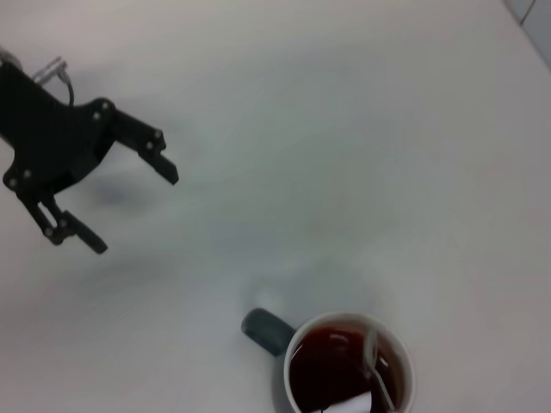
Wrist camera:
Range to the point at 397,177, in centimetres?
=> 47.3cm
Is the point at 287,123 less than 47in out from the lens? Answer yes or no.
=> yes
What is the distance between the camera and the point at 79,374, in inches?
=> 15.3in
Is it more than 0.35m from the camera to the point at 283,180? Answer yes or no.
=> yes
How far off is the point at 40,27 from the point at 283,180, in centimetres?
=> 30.4cm
